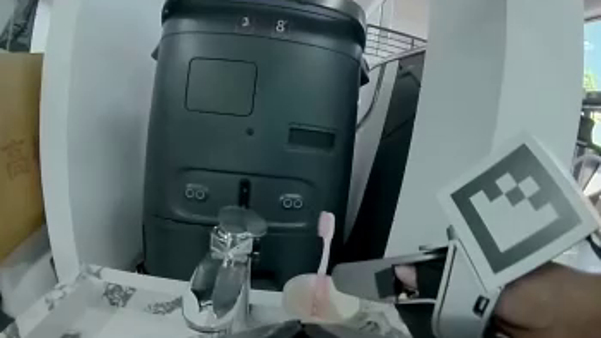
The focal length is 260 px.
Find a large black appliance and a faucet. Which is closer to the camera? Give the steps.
Large black appliance: pixel (260, 74), depth ≈ 54.9 cm
Faucet: pixel (229, 290), depth ≈ 18.6 cm
Comparison: 18.6 < 54.9
Closer to the camera: faucet
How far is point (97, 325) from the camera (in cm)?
26.0
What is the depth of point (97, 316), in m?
0.271
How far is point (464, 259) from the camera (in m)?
0.124
